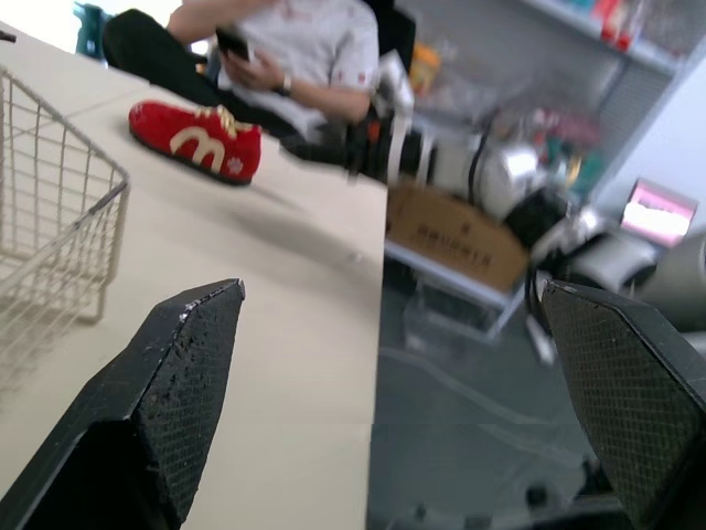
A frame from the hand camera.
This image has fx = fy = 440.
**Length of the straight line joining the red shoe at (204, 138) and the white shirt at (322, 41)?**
The distance is about 34.6 in.

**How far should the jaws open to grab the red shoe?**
2.7 in wide.

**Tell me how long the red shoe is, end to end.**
around 5.7 in

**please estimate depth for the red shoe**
Around 18.4 in.

